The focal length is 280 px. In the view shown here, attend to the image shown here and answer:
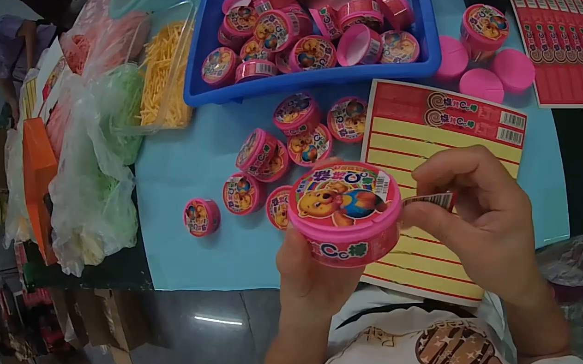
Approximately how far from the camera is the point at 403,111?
0.33 m

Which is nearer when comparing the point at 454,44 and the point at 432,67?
the point at 432,67

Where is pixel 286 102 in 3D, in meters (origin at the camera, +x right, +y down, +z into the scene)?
(-0.011, -0.114, 0.399)

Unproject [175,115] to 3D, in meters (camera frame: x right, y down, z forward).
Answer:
(-0.215, -0.122, 0.478)

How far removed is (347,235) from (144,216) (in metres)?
0.54

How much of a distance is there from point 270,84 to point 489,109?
293mm

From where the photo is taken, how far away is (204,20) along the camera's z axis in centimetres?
42.3

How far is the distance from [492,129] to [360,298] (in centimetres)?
30.7

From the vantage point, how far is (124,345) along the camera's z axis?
4.657 feet

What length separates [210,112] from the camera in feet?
1.59

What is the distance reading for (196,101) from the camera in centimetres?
41.5

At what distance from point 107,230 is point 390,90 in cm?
61.4

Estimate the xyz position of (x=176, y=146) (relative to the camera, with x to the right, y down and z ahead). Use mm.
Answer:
(-222, -69, 509)

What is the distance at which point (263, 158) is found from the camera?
38.4 centimetres

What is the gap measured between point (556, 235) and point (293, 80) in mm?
435

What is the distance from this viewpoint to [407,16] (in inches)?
12.48

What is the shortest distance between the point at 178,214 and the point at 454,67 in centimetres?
52.1

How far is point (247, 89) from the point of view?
39.2 centimetres

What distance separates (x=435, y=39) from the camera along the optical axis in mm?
279
